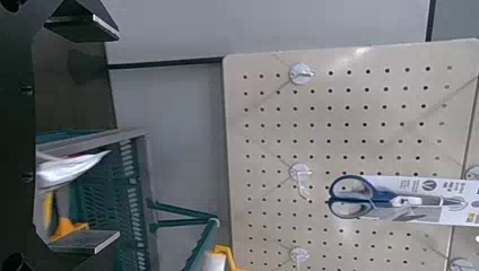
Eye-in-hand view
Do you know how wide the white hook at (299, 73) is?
About 3.8 centimetres
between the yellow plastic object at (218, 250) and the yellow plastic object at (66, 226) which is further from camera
The yellow plastic object at (218, 250)
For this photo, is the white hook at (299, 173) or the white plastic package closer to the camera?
The white plastic package
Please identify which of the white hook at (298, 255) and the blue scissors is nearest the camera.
The blue scissors
